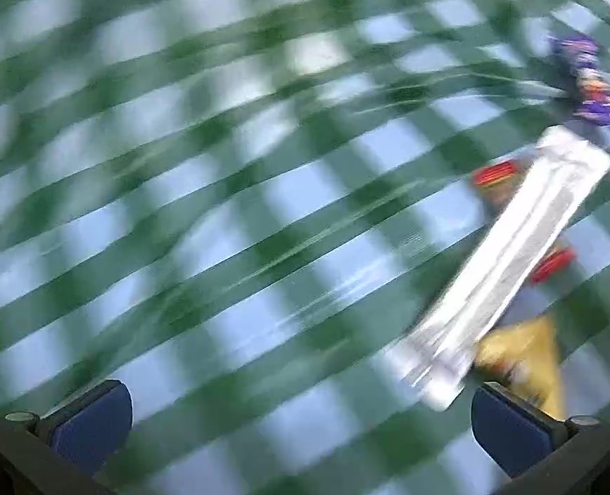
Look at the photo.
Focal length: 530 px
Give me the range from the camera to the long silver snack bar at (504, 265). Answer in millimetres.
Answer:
243 millimetres
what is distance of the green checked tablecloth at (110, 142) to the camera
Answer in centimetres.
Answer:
30.0 centimetres
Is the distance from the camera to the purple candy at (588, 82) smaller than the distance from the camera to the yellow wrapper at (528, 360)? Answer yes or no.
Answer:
no
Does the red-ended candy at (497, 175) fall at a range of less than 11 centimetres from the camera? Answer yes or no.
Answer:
no
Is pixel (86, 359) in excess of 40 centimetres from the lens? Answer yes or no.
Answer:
no
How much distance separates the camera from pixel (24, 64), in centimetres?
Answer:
26.6 centimetres
